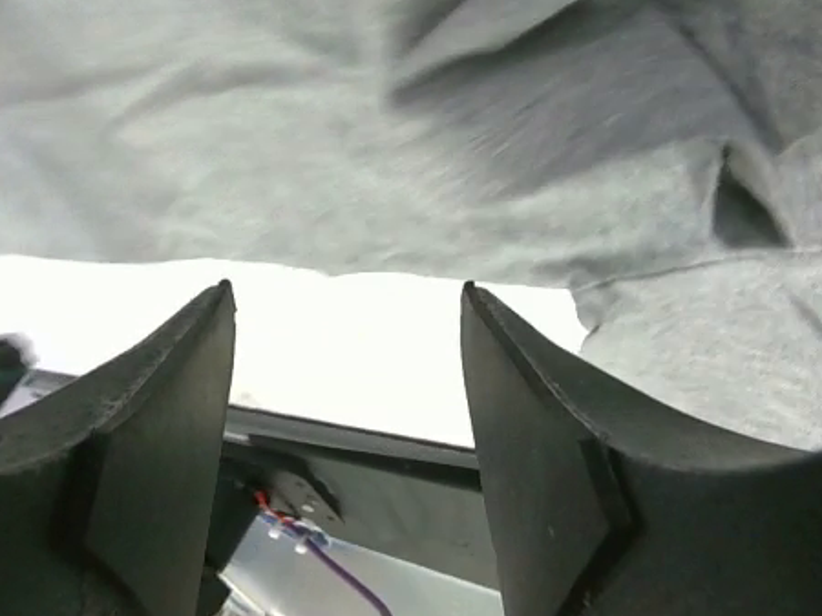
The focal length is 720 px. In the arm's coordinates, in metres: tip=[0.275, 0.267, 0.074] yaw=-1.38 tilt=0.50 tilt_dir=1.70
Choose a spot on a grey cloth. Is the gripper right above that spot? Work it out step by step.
Grey cloth: at (587, 26)
Going straight down, the gripper lands at: (474, 105)
Error right in the image: about 0.023 m
Error up in the image: about 0.037 m
Image right, in the arm's axes = (cos(yaw), sin(yaw)) = (cos(-1.38), sin(-1.38)) = (0.190, -0.982)
Image up, in the arm's axes = (-sin(yaw), cos(yaw)) = (0.982, 0.190)
Move = error right * image right + error up * image up = 0.023 * (0.190, -0.982) + 0.037 * (0.982, 0.190) = (0.041, -0.016) m
Goal = tip + move = (0.275, 0.267) + (0.041, -0.016) = (0.316, 0.251) m
Distance to move = sqrt(0.041^2 + (-0.016)^2) = 0.044 m
Lined up (within 0.02 m)? 0.044 >= 0.02, so no
